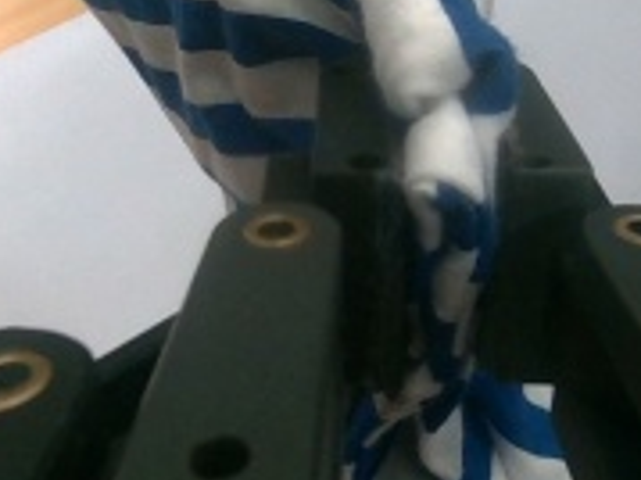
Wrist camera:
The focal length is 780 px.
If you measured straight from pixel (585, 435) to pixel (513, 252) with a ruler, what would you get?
0.021 metres

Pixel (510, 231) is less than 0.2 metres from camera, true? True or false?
true

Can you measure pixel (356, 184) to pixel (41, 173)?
0.333 metres

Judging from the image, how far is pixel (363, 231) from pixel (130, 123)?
0.346 metres

